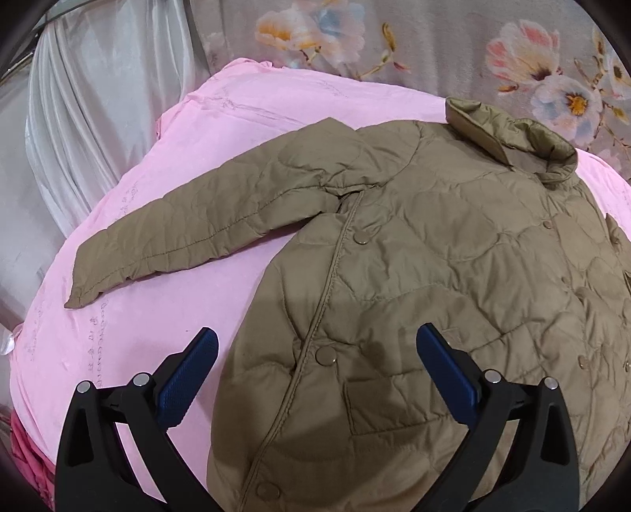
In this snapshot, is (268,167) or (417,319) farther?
(268,167)

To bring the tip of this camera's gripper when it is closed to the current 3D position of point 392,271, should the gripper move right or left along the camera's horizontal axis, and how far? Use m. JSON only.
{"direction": "right", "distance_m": 0.054}

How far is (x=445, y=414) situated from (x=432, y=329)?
6.4 centimetres

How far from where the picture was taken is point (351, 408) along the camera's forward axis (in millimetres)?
113

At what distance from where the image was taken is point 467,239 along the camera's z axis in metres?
0.169

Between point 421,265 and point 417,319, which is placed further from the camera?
point 421,265

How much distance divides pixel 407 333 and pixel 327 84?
48.3cm

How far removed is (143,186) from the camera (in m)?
0.308

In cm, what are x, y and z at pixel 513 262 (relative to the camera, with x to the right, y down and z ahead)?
(15.7, 0.6, 14.4)

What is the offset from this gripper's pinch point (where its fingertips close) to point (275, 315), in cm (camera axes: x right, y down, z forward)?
(-2.5, 0.3, 1.8)

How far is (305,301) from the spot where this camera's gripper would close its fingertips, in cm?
2.4

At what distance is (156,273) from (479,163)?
1.288 feet

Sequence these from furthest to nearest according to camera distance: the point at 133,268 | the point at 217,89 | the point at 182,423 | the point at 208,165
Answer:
the point at 217,89 > the point at 208,165 > the point at 133,268 > the point at 182,423

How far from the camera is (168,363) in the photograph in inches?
2.80

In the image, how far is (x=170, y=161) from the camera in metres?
0.334

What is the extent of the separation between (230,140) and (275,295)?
0.292 metres

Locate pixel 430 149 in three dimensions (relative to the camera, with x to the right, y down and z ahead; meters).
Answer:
(0.143, -0.132, 0.255)

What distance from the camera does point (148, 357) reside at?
0.503ft

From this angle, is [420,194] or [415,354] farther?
[420,194]

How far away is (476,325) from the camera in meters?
0.130

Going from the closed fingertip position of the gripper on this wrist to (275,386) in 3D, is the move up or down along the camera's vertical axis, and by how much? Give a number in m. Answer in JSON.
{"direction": "down", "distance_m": 0.041}

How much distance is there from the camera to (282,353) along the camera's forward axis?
0.134 meters

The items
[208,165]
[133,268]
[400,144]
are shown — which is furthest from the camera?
[208,165]

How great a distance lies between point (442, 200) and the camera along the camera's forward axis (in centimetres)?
19.9

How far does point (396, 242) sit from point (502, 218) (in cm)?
11.9

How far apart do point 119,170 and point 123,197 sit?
117 millimetres

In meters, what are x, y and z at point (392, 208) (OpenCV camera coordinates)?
(0.065, -0.040, 0.195)
